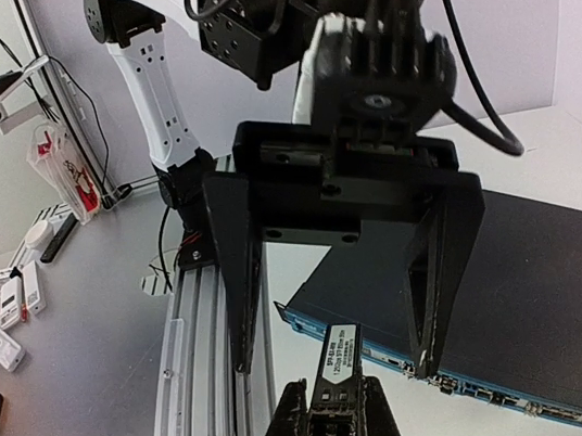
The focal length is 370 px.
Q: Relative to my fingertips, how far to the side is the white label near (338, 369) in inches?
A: Right: 0.1 in
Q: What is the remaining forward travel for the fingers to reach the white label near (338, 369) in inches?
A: 0.5 in
